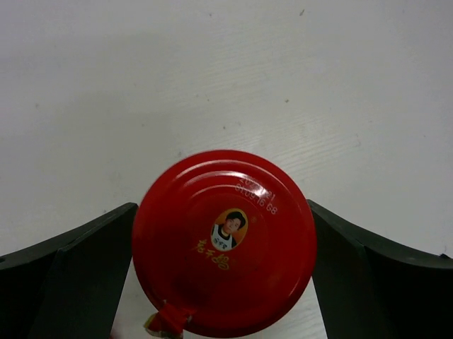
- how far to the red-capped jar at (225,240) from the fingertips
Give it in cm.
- It measures 5.4 centimeters.
